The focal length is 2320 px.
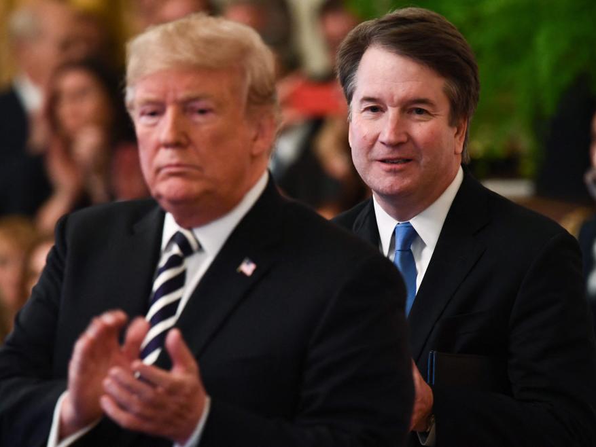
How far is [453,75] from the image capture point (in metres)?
5.82

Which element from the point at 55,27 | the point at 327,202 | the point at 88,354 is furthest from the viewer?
the point at 55,27

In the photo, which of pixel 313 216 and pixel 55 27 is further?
pixel 55 27

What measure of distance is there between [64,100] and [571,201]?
3475 mm

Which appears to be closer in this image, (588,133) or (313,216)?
(313,216)

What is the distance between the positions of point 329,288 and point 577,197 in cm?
808

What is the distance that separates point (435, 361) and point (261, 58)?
3.05 feet

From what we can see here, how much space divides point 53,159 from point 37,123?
2.96 ft

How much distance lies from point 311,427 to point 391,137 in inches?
48.6

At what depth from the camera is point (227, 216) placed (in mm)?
5136

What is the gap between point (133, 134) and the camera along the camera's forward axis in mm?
14060

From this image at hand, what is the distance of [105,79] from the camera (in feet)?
46.3

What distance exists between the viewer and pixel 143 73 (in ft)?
16.5

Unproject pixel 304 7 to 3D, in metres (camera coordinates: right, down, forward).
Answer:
(0.05, -1.55, 16.58)

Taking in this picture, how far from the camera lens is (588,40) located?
1247 cm

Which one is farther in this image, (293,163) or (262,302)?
(293,163)

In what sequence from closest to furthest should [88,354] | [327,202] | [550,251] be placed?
[88,354] → [550,251] → [327,202]

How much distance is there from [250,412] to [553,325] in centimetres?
114

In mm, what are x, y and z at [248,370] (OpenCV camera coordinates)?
(-103, 306, 4816)

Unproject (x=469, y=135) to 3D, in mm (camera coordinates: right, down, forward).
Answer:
(456, -234, 6165)

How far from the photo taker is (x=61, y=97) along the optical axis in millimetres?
14299

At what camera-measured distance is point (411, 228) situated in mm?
5958

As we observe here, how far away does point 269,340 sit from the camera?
4.85 metres
